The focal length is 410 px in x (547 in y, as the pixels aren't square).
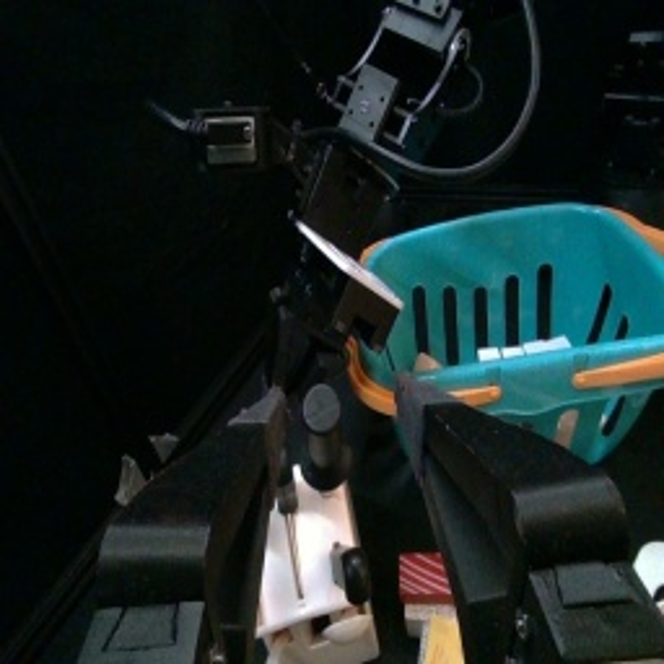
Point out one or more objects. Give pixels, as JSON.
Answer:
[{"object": "sharpener", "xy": [315, 556]}]

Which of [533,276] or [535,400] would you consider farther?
[533,276]

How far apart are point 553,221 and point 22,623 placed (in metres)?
0.562

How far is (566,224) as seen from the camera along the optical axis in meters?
0.414

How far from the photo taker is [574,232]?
413 mm

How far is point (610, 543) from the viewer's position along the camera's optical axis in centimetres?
7.2

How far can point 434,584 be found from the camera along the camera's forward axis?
11.31 inches

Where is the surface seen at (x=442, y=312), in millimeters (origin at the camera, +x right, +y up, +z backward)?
(120, 19, -451)

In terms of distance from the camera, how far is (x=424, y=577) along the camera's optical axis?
29.2cm

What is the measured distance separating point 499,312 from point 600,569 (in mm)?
407

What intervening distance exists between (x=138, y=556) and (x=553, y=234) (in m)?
0.451

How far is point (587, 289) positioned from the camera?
16.42 inches

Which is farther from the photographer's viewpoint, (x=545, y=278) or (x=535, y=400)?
(x=545, y=278)

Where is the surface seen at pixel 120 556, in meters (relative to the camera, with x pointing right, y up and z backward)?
(-0.037, -0.029, -0.070)

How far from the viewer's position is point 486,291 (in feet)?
1.462

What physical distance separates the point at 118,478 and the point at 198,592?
1.249 feet

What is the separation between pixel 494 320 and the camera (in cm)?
45.4
